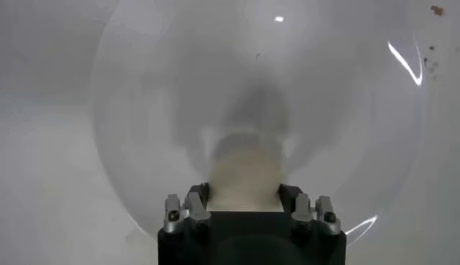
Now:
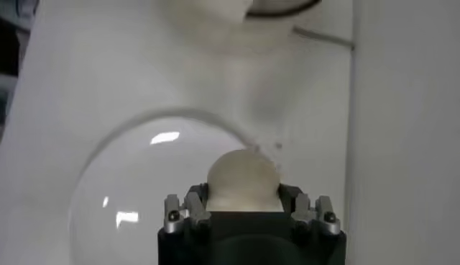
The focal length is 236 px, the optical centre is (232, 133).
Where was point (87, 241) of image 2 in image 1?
[119, 158]
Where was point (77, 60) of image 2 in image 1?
out of view
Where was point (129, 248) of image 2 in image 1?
[179, 175]
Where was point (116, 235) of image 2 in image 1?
[160, 153]
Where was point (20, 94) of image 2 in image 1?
out of view
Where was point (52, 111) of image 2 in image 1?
out of view
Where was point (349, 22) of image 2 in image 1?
out of view
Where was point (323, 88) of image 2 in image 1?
out of view
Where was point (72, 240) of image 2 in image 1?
[99, 155]
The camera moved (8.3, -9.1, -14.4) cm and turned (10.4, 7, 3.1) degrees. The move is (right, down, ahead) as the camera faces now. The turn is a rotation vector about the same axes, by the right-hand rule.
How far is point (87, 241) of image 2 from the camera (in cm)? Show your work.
Match in image 1: (119, 158)
Lens distortion: small
Corrected for the turn = (119, 158) rotated by (-10.4, -7, -3.1) degrees = (78, 214)
Disparity in y = 214 − 241 = -27 px
Pixels from centre = 214 − 133 = 81 px
Depth = (focal length × move down − pixels from centre × move ahead) ÷ disparity = (236 × (-9.1) − 81 × (-14.4)) ÷ (-27) = (-2147.6 − (-1166.4)) ÷ (-27) = -981.2 ÷ (-27) = 36.3 cm
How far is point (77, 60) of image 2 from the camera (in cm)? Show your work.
Match in image 1: out of view, so can't triangulate
Estimated depth ≈ 37.7 cm
